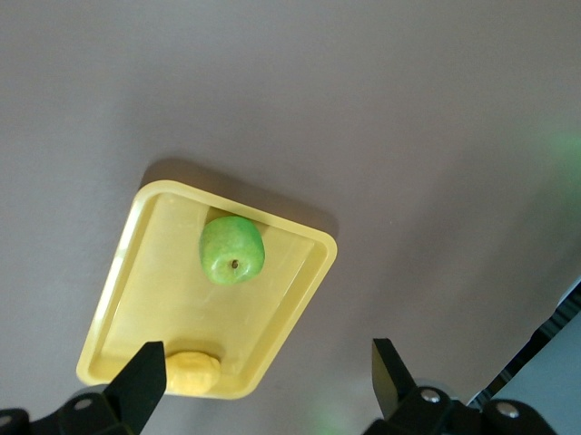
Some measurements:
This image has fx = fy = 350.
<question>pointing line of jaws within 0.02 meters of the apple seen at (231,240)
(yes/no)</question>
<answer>No.</answer>
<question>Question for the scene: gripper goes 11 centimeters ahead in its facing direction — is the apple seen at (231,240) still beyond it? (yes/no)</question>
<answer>Yes.</answer>
